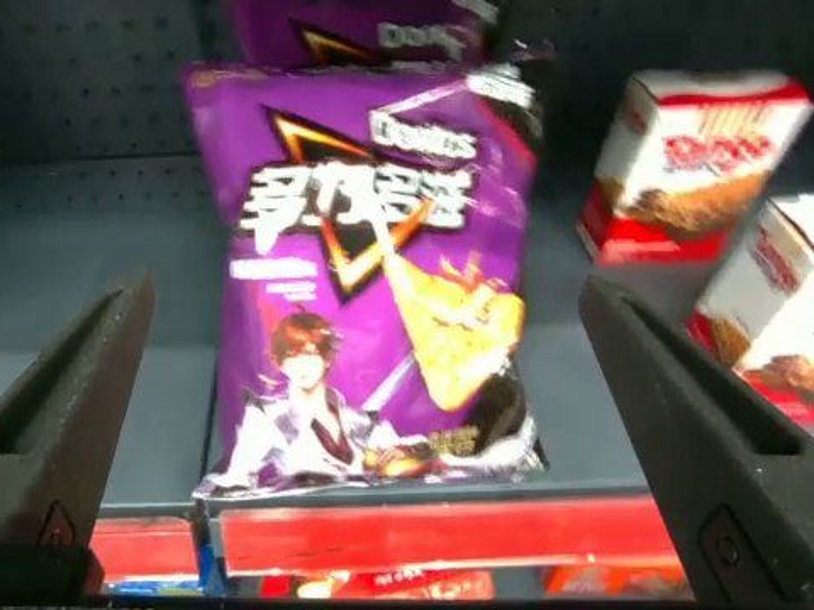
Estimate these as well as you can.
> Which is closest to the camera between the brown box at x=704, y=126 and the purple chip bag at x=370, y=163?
The closer one is the purple chip bag.
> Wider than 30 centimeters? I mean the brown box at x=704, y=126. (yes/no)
no
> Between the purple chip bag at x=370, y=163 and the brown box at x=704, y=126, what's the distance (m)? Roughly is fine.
Looks like 0.25 meters.
